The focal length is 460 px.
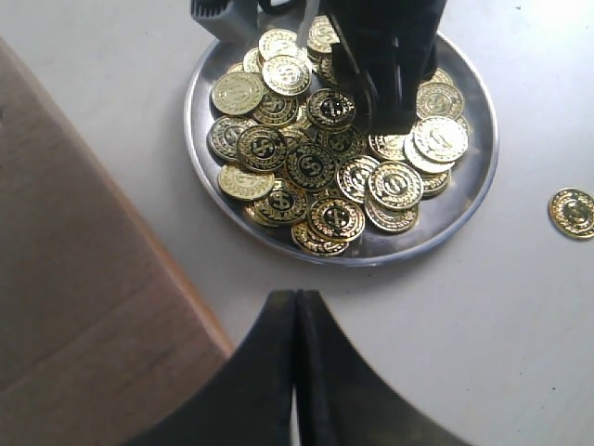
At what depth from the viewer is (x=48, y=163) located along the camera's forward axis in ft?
0.548

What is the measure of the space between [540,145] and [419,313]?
0.478ft

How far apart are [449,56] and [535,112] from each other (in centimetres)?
7.1

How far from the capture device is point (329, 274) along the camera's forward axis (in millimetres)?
263

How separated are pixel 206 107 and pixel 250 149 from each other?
42mm

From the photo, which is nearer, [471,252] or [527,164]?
[471,252]

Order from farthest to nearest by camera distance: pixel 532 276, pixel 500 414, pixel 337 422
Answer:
pixel 532 276 → pixel 500 414 → pixel 337 422

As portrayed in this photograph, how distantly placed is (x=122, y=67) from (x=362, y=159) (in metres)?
0.175

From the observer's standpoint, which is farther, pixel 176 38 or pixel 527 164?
pixel 176 38

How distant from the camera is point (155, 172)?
11.16 inches

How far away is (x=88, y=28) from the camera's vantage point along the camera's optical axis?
326 millimetres

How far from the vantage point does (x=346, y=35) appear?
0.221 meters

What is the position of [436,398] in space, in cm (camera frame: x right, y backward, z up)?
(7.4, -24.0, -10.2)

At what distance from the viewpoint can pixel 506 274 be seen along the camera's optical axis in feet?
0.885

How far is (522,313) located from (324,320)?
20.7 cm

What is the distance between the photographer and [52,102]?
18.5 cm

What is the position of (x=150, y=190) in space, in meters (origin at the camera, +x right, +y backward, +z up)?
(-0.088, -0.278, 0.007)

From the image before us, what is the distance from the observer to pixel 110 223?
16.0 centimetres

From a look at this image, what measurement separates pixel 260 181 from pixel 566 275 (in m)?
0.189

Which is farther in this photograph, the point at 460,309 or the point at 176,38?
the point at 176,38

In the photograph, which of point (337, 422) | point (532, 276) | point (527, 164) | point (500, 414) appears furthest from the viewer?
point (527, 164)

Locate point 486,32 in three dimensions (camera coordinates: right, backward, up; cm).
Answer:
(14.3, -34.5, 12.7)

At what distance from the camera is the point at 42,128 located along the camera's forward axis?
0.566ft
